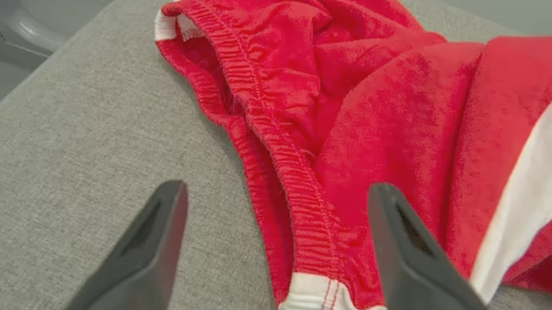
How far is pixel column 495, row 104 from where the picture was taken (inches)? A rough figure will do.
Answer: Close to 7 in.
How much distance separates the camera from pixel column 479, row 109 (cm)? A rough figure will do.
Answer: It's about 18 cm away.
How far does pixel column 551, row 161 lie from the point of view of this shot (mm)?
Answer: 168 mm or so.
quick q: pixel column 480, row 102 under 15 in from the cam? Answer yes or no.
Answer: yes
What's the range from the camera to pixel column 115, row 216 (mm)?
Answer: About 213 mm.
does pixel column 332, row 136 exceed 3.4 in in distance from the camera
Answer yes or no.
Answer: yes
